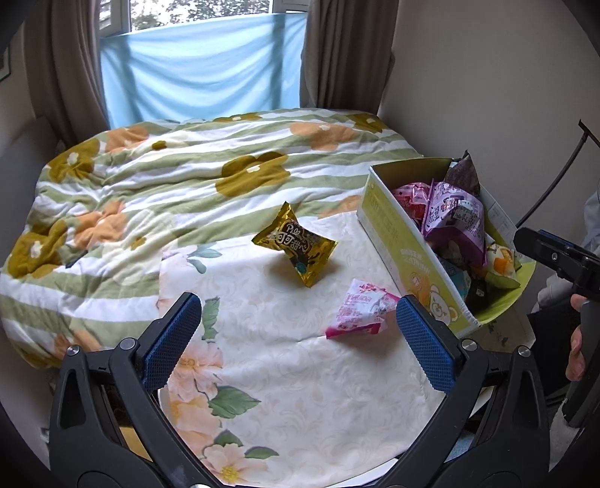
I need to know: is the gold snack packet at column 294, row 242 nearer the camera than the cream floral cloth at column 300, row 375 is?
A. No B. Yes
A
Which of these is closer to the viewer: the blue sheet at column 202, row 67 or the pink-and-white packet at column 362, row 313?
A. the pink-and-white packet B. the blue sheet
A
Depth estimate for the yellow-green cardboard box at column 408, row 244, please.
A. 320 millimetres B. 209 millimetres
A
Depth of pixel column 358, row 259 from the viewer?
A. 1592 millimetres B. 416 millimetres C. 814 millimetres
B
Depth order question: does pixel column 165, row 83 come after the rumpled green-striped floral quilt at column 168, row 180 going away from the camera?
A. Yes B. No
A
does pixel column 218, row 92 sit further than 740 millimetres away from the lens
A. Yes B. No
A
